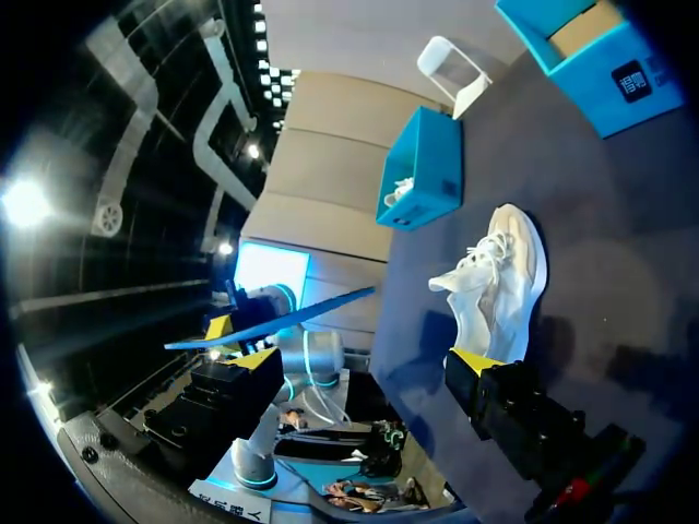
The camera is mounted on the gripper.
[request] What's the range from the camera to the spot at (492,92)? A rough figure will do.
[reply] The spot at (492,92) sits about 0.40 meters away.
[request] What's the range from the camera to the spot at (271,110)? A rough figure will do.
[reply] The spot at (271,110) sits about 4.46 meters away.
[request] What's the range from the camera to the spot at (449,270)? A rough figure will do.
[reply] The spot at (449,270) sits about 0.56 meters away.
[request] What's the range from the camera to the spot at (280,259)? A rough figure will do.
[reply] The spot at (280,259) sits about 1.95 meters away.
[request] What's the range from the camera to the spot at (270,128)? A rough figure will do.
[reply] The spot at (270,128) sits about 4.76 meters away.
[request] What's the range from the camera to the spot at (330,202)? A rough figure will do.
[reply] The spot at (330,202) sits about 2.43 meters away.
